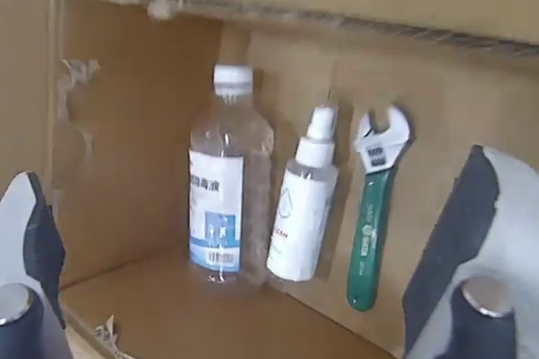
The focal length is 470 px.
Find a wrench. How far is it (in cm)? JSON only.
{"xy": [380, 149], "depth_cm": 31.6}
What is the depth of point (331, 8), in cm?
16.1
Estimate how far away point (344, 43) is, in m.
0.329
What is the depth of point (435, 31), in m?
0.141
